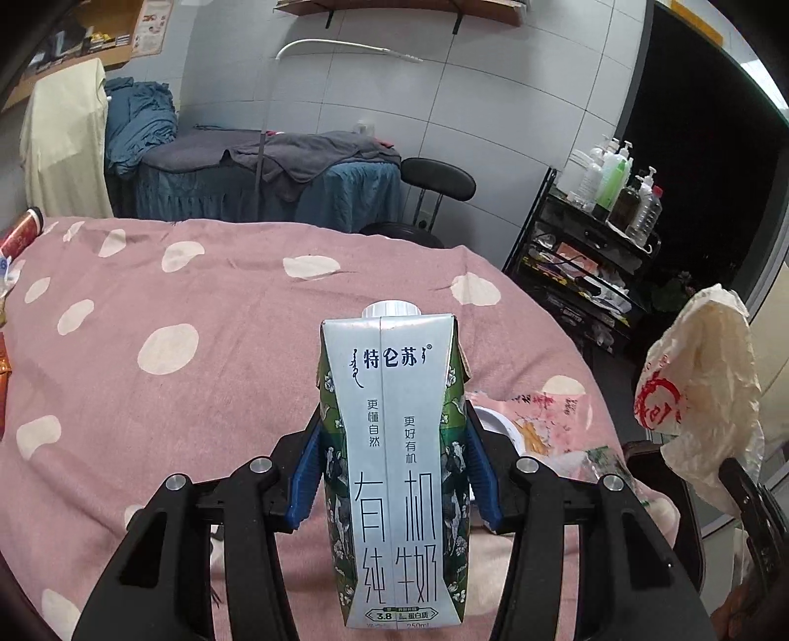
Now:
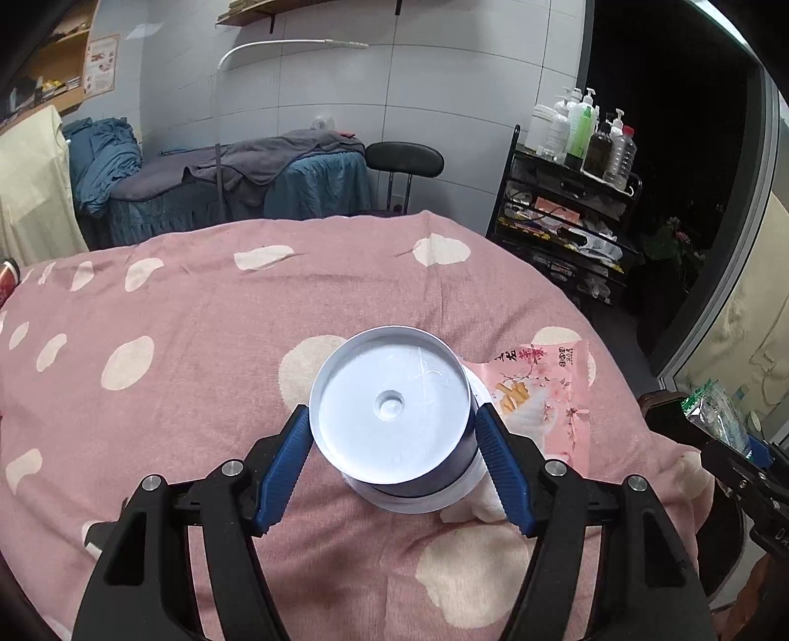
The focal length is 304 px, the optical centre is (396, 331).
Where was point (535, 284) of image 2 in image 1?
[551, 334]
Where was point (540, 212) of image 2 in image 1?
[562, 258]
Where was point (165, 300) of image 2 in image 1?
[210, 291]
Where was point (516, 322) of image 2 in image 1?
[533, 369]
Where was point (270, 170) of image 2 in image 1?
[310, 169]
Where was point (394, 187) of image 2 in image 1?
[423, 203]
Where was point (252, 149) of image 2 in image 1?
[295, 144]
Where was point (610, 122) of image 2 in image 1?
[641, 178]
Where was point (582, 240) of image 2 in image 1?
[596, 291]
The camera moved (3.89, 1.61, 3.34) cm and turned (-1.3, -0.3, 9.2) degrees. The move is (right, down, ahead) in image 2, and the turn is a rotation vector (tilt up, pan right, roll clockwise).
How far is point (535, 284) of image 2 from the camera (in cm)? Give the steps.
Match in image 1: (551, 334)
Lens distortion: too large to triangulate
Depth by eye ≈ 29.8 cm
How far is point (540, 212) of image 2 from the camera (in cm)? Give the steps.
Match in image 1: (562, 258)
Lens distortion: too large to triangulate
Depth by eye ≈ 56.9 cm
